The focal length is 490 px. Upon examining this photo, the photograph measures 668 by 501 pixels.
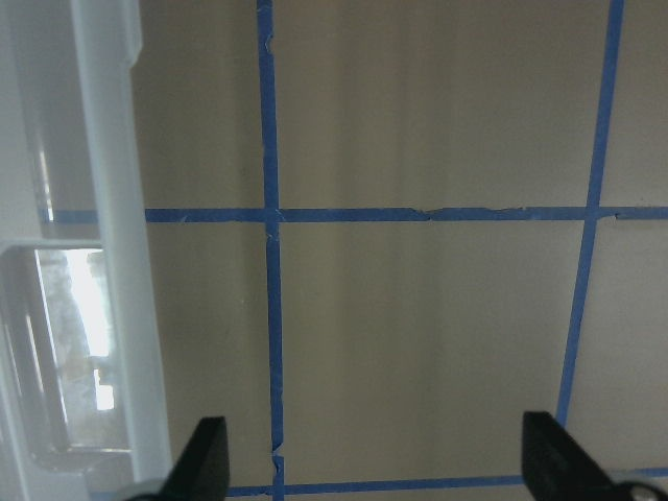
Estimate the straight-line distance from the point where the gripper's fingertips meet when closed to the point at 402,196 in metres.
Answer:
0.218

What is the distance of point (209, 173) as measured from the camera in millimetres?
339

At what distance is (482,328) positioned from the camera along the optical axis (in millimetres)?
385

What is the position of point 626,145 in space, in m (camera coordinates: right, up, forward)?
(0.211, 0.076, 0.352)

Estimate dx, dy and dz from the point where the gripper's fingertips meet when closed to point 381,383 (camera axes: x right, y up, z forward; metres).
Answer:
(0.025, -0.050, 0.233)

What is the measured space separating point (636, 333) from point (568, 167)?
155 millimetres

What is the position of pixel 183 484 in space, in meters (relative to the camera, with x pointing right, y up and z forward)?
(-0.035, -0.053, 0.110)

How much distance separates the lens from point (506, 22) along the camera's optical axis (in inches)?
12.74

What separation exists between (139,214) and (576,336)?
36.2 centimetres

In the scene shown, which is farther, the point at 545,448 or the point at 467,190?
the point at 467,190

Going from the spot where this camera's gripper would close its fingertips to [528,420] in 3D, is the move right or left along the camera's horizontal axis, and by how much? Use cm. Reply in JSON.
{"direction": "right", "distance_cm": 4.4}

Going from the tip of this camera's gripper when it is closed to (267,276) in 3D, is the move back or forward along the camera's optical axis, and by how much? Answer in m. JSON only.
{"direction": "forward", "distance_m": 0.202}

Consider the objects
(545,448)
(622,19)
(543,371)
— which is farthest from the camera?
(543,371)

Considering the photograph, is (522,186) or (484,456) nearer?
(522,186)

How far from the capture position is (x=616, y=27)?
0.329 meters

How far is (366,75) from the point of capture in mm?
327

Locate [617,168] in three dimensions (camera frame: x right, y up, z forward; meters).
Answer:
(0.207, 0.060, 0.356)

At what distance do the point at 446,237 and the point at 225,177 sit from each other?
16.6 cm

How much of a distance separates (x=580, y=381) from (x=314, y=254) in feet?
0.817

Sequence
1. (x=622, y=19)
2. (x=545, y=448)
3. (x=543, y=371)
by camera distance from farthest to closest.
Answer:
(x=543, y=371)
(x=622, y=19)
(x=545, y=448)

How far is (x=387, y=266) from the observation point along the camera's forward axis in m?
0.366

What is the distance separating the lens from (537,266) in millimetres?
374

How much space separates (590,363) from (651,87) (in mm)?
218

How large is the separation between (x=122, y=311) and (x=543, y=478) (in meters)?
0.132

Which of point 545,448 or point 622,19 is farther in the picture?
point 622,19

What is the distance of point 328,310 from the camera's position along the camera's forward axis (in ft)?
1.223

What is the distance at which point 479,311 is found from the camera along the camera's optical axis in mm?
381
